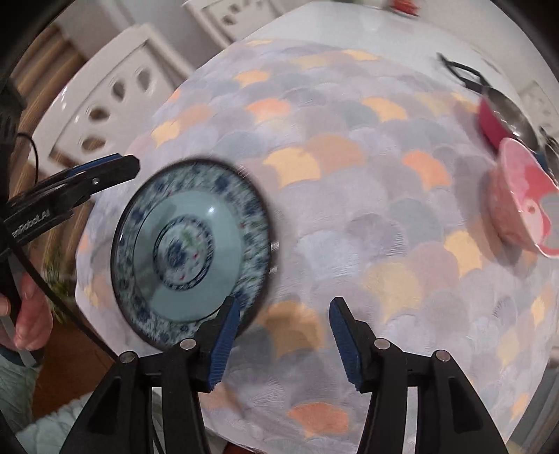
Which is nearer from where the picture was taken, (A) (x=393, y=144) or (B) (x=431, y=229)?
(B) (x=431, y=229)

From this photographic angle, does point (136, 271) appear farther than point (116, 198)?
No

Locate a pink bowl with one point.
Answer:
(521, 199)

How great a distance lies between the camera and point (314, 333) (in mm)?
162

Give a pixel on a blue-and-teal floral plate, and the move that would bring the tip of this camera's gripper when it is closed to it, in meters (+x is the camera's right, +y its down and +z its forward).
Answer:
[192,251], offset (-0.078, -0.033, 0.046)

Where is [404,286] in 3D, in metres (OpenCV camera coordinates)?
(0.104, 0.032, 0.159)

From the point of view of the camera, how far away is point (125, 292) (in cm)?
16.9

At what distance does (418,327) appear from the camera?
149 mm

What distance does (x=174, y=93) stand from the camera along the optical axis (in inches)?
9.95

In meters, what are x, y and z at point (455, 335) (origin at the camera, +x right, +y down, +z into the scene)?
(0.162, 0.081, 0.140)

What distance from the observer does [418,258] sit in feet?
0.529

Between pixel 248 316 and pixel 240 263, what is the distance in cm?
4.2

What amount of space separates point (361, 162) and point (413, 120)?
10.9 cm

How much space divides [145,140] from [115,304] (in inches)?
8.94

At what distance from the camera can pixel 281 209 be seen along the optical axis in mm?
188

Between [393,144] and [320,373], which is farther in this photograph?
[393,144]

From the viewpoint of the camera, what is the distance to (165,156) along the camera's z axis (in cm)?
22.4

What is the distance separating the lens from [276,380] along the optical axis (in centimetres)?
15.7

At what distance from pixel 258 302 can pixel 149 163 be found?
0.227m
